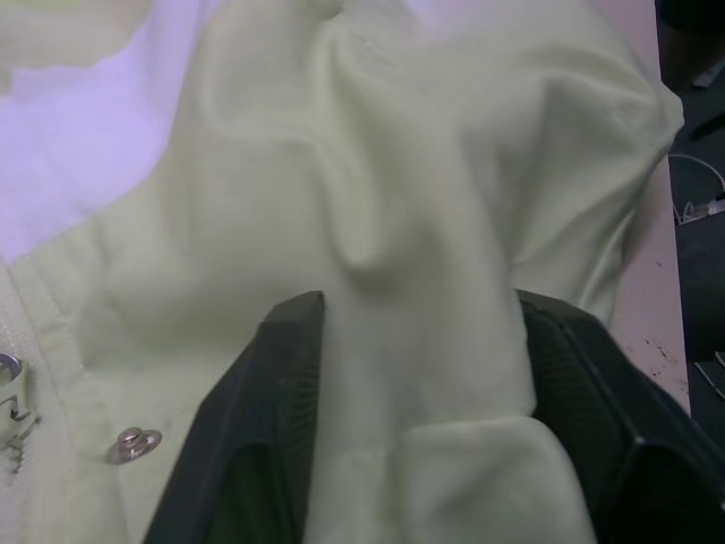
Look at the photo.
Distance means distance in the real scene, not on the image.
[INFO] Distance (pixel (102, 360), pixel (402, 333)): 0.071 metres
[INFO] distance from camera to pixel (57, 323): 0.106 metres
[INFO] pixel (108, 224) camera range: 0.119 metres
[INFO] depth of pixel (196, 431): 0.062 metres
